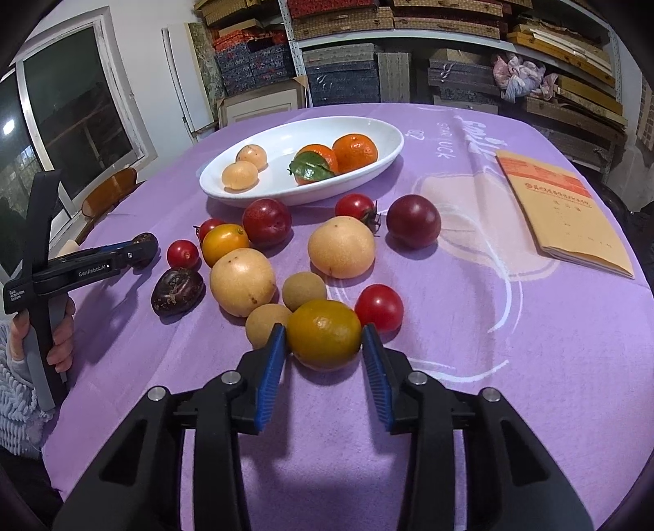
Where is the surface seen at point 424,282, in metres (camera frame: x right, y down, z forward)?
(0.067, 0.009, 0.156)

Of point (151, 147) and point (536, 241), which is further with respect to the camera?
point (151, 147)

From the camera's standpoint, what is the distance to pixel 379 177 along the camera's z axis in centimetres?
25.6

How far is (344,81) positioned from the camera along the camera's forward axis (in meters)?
1.067

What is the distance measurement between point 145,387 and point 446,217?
268mm

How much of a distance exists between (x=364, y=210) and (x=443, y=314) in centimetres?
9.2

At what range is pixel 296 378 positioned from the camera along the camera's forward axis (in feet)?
0.422

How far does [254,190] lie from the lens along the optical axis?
271mm

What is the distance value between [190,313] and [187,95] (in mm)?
1626

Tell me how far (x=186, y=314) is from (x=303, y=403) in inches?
4.56

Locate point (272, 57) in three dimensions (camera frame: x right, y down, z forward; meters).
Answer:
(-0.300, -1.260, 1.081)

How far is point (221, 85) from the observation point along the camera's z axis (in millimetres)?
1288

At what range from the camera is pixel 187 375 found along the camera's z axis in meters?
0.136

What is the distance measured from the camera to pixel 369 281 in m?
0.166

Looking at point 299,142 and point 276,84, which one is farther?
point 276,84

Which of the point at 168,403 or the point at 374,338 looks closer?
the point at 168,403

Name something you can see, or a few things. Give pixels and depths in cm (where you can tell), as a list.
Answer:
- tan booklet [564, 212]
- white oval plate [384, 159]: 21.0 cm
- yellow-green orange [324, 332]: 10.9 cm

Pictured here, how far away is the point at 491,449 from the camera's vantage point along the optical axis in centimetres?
4.3
